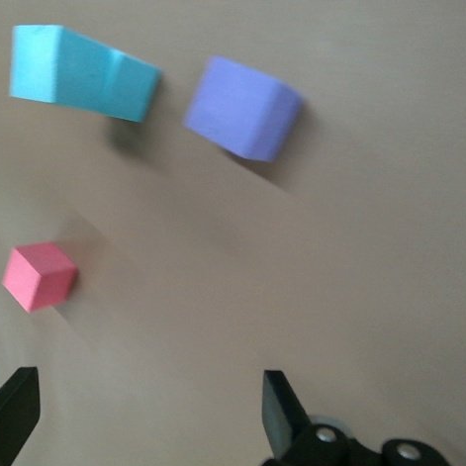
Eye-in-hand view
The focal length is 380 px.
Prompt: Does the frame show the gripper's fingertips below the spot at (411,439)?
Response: No

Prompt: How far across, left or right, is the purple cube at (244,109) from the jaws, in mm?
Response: Right: 61 millimetres

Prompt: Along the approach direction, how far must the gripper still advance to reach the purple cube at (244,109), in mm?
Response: 142 millimetres

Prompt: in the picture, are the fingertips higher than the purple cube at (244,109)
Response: No

